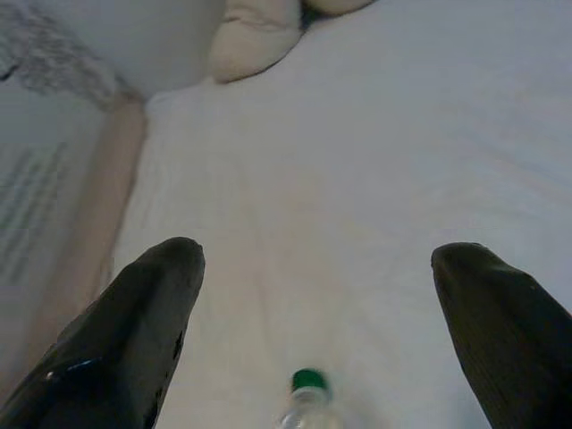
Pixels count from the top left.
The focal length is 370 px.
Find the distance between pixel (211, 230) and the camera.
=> 0.53 meters
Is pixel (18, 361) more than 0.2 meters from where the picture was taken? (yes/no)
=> yes
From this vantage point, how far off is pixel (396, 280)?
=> 0.35 meters
